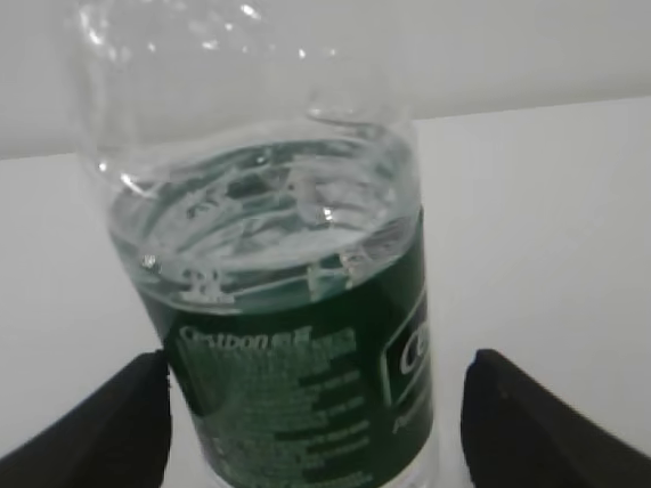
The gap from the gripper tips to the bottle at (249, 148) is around 10 in.
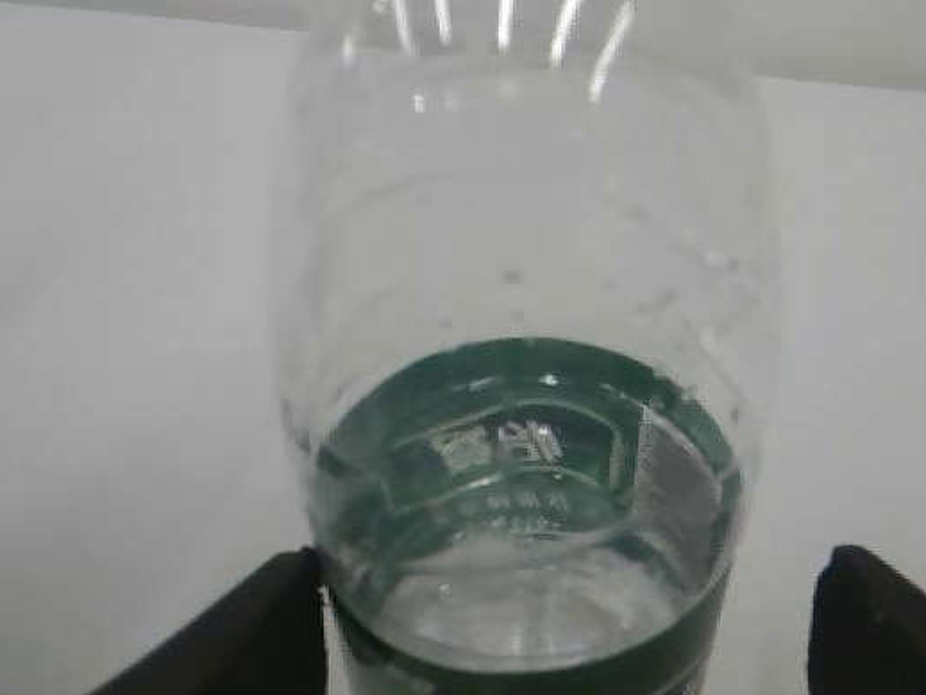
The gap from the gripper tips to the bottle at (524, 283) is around 7 in.
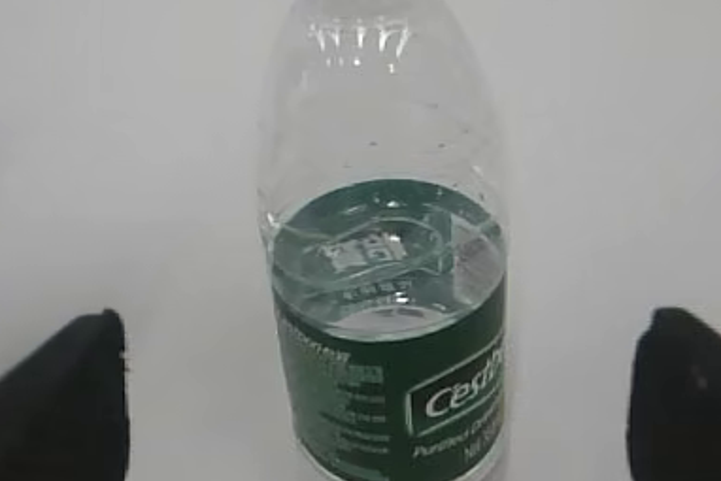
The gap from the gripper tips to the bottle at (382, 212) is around 3 in.
